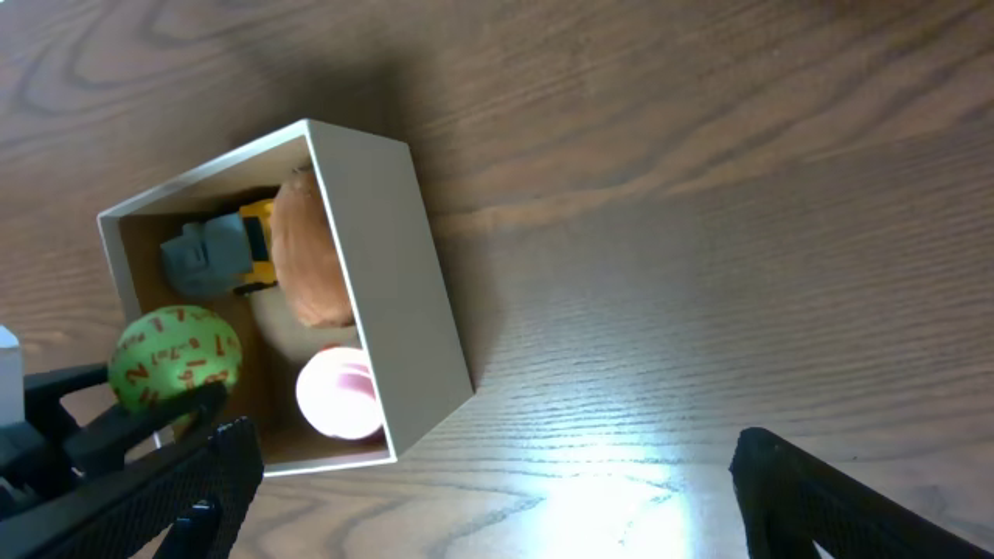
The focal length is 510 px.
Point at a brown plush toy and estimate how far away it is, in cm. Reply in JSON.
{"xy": [305, 255], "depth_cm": 29.3}
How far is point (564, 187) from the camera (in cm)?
32.1
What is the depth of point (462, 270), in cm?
35.3
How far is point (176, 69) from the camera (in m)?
0.431
